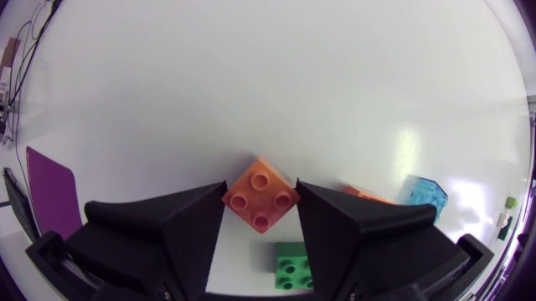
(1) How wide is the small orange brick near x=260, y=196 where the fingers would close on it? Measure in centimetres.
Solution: 3.2 cm.
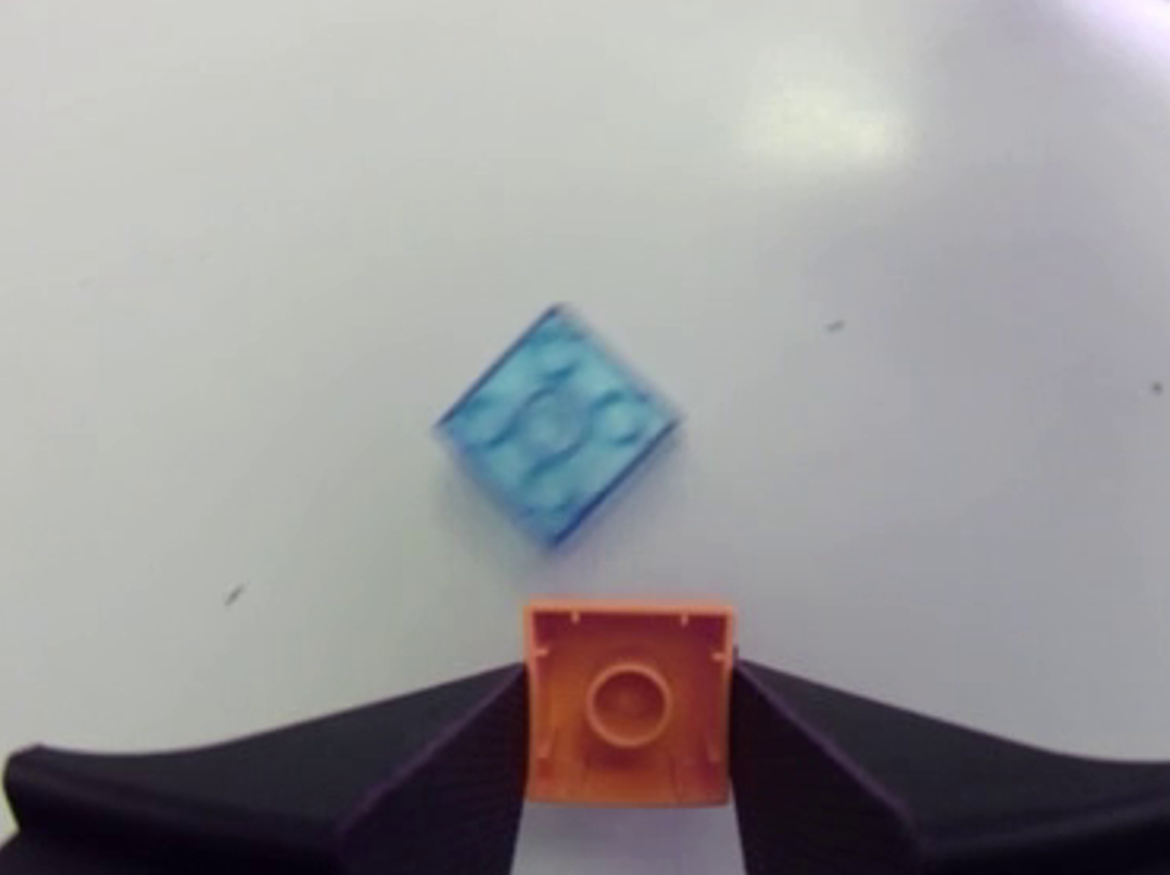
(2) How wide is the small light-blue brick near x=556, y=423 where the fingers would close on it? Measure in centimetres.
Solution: 3.3 cm.
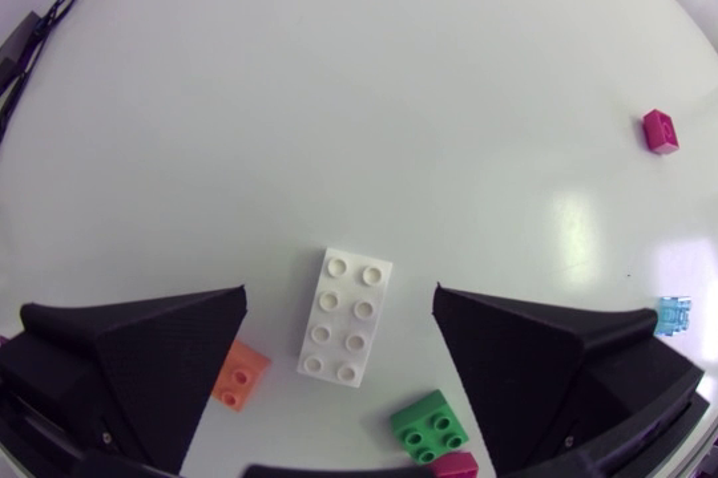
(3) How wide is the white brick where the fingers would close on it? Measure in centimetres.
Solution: 3.4 cm.
